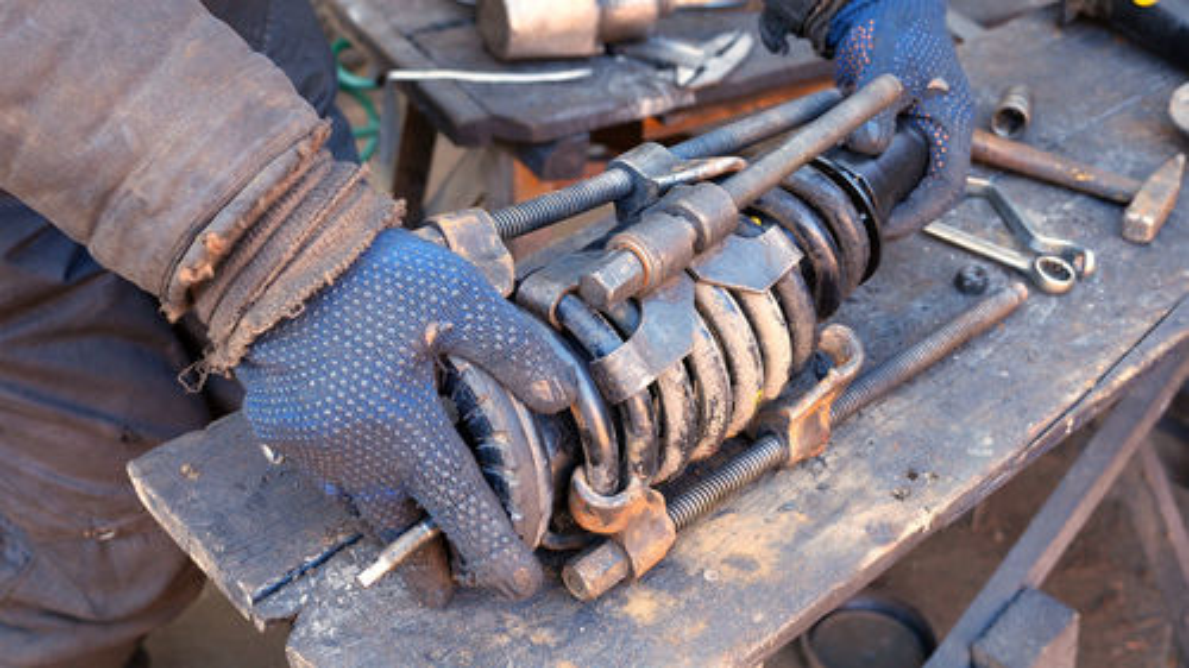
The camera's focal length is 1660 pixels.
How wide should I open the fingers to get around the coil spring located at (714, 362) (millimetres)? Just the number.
122
